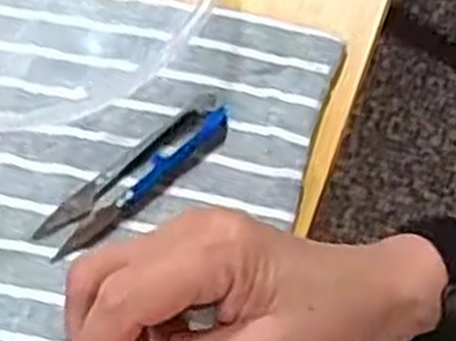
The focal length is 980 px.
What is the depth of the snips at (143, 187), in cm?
45.2
